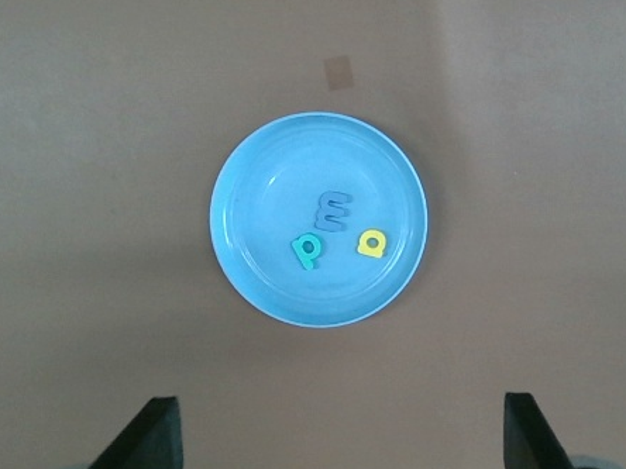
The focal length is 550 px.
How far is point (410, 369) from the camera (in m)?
0.535
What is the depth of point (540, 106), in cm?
51.1
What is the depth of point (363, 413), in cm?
54.0
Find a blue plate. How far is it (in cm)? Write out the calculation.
Position in the image: (320, 213)
Edge pixels: (210, 219), (426, 219)
Span in pixels = 426 − 210 = 216 px
Actual span ≈ 19.8 cm
Distance = focal length × actual span ÷ span in pixels = 550 × 19.8 ÷ 216 = 50.4 cm
